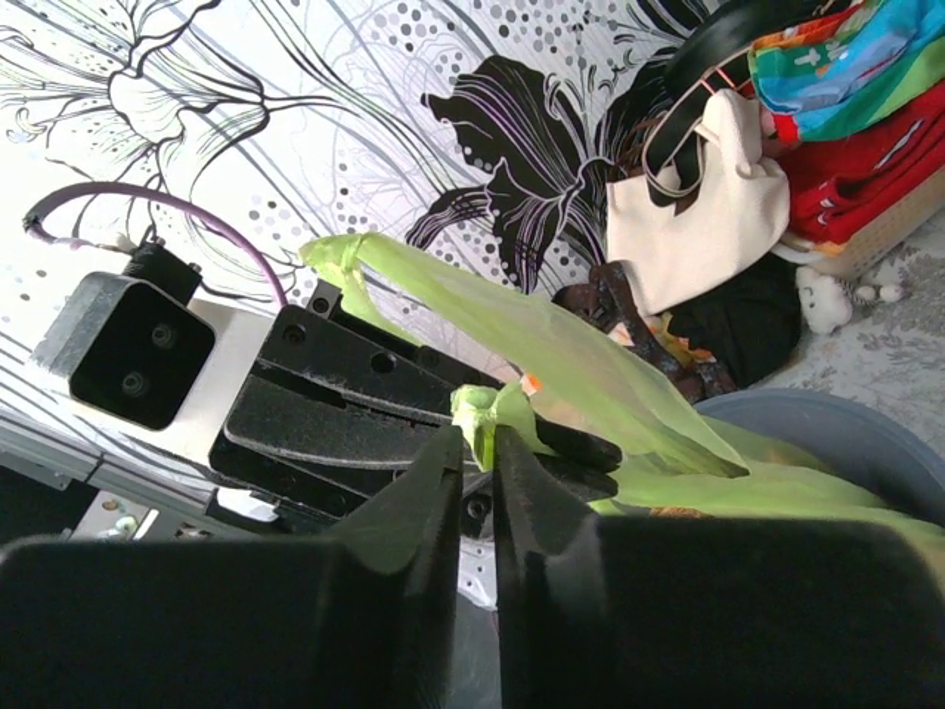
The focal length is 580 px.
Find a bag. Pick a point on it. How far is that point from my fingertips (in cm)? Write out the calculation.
Where the fingertips would meet: pixel (474, 433), depth ≈ 14.9 cm
Bag: pixel (684, 254), depth ≈ 75.9 cm
Forward = object depth − fingertip depth = 75.9 − 14.9 = 61.0 cm
Right of the fingertips ≈ 27.8 cm
Down from the fingertips ≈ -16.1 cm
Total distance = √(forward² + right² + down²) = √(61.0² + 27.8² + (-16.1)²) = 68.9 cm
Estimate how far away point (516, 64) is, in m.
0.76
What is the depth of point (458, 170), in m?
0.79
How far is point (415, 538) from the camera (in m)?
0.08
